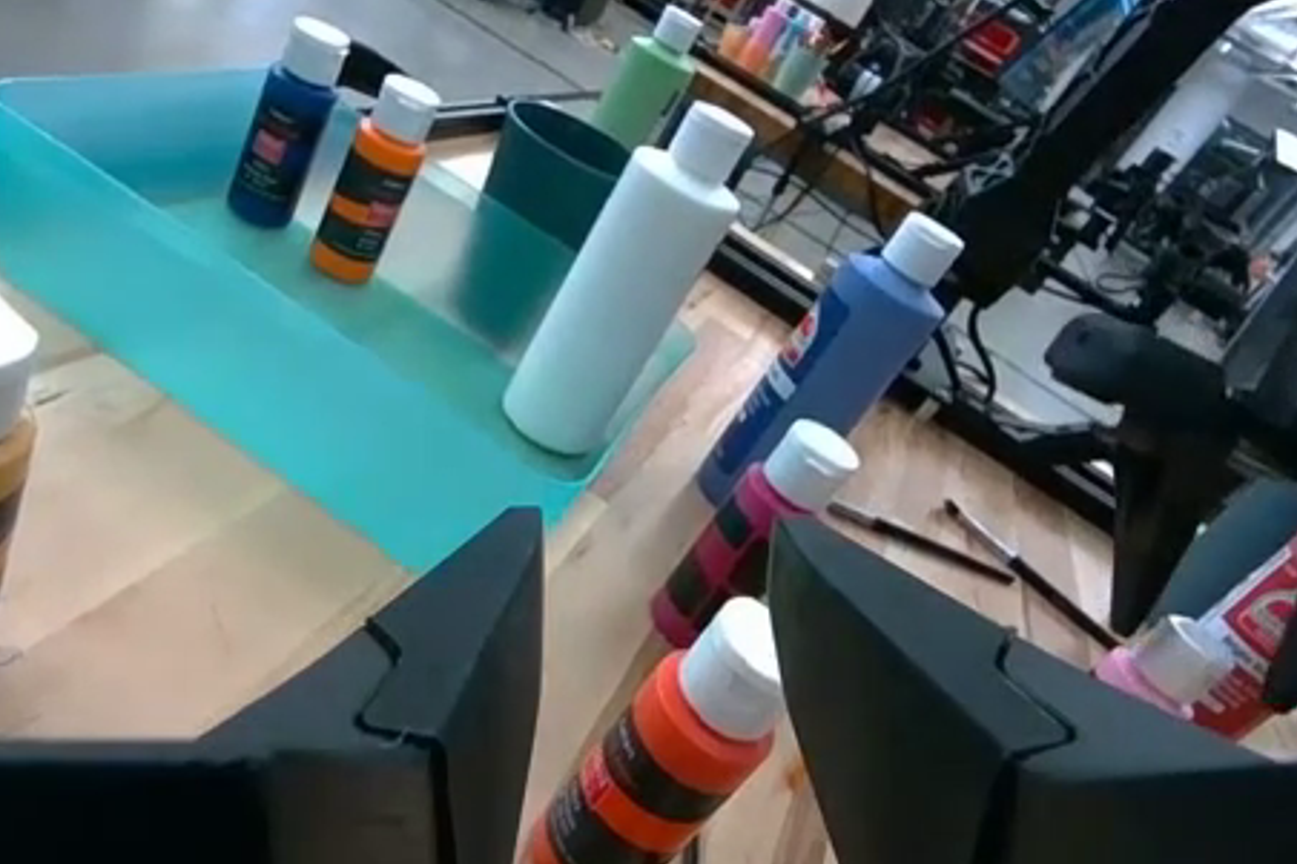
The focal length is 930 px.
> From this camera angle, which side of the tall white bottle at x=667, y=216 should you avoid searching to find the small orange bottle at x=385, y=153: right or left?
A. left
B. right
B.
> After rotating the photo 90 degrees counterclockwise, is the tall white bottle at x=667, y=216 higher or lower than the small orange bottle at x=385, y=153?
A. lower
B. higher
B.
